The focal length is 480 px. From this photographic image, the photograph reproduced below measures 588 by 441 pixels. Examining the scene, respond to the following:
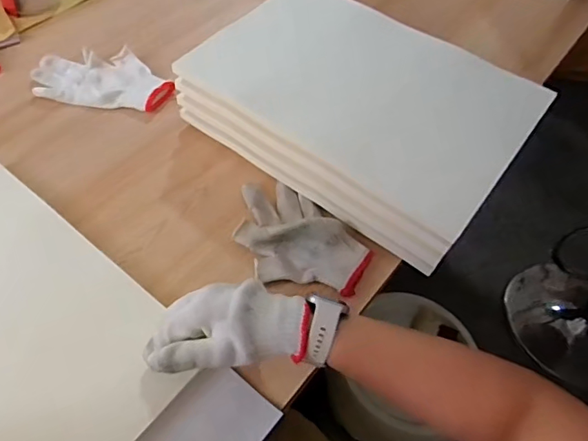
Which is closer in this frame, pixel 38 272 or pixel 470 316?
pixel 38 272

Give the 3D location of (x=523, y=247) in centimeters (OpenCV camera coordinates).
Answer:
(65.4, 7.8, 148.8)

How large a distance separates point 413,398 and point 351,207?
0.218 metres

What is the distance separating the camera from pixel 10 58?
666 millimetres

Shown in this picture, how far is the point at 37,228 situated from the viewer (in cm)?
50.4

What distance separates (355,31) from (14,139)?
1.505ft

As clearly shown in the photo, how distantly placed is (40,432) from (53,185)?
0.274 meters

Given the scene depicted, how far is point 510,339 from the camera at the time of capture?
1.422 metres

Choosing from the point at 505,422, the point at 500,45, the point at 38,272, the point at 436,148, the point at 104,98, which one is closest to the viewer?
the point at 505,422

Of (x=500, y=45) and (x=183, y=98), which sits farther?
(x=500, y=45)

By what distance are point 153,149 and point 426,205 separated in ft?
1.102

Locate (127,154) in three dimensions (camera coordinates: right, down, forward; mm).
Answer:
(-210, -83, 588)

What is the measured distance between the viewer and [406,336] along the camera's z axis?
1.323ft

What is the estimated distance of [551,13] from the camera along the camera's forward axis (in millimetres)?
849

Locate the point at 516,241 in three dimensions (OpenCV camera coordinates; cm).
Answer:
(63.4, 6.1, 149.0)

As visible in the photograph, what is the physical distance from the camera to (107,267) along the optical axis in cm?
49.3

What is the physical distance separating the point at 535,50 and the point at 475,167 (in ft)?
1.304

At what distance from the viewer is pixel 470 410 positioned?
38.2 cm

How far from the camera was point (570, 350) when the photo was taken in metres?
1.351

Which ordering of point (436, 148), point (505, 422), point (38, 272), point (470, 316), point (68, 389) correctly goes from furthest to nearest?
point (470, 316) > point (436, 148) > point (38, 272) > point (68, 389) > point (505, 422)

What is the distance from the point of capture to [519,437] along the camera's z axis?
370mm

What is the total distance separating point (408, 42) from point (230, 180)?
26.6 centimetres
